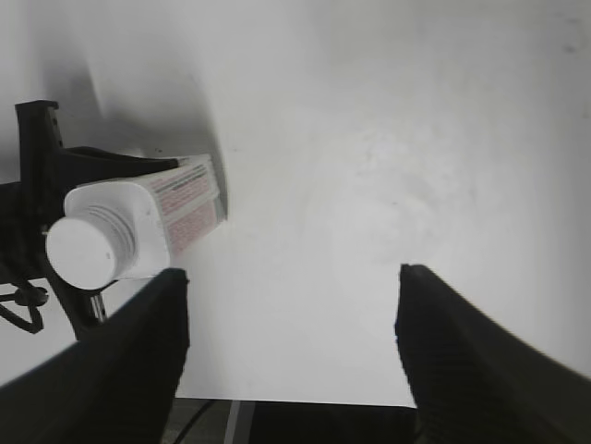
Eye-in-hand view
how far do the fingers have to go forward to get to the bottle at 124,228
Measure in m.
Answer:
approx. 0.115 meters
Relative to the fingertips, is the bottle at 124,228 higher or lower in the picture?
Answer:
higher
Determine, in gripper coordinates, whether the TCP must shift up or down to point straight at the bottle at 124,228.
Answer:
down
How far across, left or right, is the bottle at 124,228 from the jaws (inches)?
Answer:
3.4 inches left
